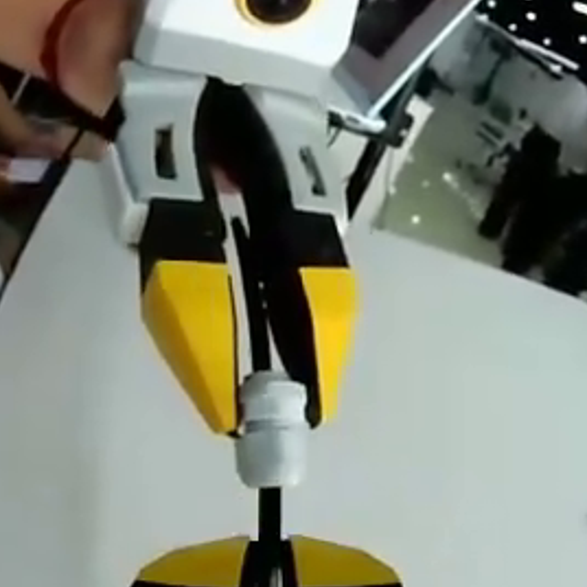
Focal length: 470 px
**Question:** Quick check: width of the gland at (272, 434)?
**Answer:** Somewhere near 1.8 centimetres.

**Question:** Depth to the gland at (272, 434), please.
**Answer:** Its depth is about 11.7 centimetres.

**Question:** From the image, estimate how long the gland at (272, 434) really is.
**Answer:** About 3.1 centimetres.

